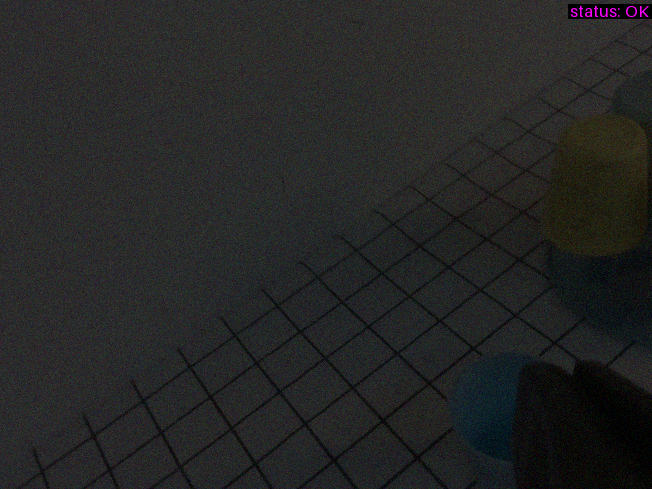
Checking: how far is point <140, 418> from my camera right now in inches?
Approximately 22.1 inches.
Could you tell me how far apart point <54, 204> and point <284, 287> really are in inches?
Roughly 9.8 inches.
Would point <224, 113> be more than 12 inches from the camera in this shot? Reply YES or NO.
YES
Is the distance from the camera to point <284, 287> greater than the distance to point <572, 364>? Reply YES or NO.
YES
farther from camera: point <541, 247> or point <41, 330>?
Point <541, 247>.
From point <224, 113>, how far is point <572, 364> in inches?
My estimate is 13.7 inches.
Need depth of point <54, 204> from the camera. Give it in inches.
Somewhere near 18.0 inches.
